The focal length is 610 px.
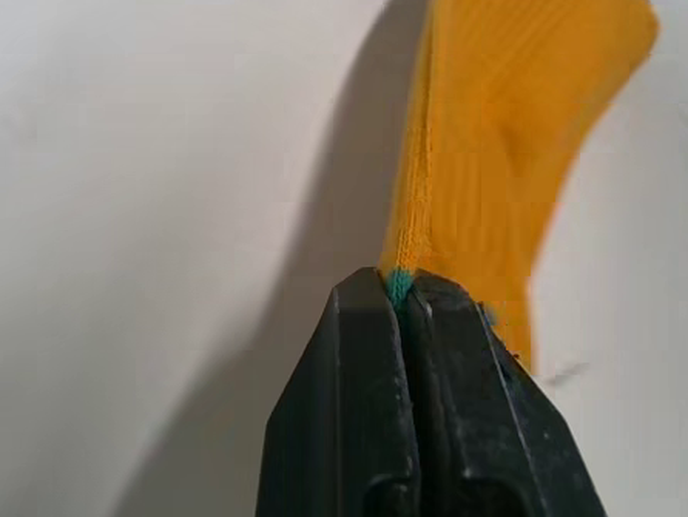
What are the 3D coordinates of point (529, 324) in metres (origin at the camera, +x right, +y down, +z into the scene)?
(0.042, 0.015, 0.139)

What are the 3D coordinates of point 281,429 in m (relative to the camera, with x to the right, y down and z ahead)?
(-0.007, 0.018, 0.065)

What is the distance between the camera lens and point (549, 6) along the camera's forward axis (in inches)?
6.43

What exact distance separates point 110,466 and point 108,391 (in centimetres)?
1.2

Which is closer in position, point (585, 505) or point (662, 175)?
point (585, 505)

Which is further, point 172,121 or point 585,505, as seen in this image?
point 172,121

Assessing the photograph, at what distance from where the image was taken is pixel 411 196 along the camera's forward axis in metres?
0.107

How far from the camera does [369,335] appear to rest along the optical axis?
0.235 feet

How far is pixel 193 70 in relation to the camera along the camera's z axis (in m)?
0.132

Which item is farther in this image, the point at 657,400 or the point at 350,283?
the point at 657,400

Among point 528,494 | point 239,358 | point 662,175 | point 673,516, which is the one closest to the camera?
point 528,494

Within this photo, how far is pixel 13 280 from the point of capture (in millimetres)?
101

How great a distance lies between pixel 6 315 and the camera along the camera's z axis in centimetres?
9.8

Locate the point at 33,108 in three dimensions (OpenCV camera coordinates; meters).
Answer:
(-0.060, -0.029, 0.114)

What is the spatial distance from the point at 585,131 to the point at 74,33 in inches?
5.27

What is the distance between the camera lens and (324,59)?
148 millimetres

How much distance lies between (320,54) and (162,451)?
0.098 metres

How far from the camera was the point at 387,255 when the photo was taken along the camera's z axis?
4.00 inches

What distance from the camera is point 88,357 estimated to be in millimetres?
100

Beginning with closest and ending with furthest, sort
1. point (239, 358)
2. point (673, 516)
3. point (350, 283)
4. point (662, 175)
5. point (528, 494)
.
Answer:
1. point (528, 494)
2. point (350, 283)
3. point (239, 358)
4. point (673, 516)
5. point (662, 175)

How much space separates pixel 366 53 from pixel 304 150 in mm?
39

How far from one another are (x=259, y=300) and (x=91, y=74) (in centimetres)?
5.9
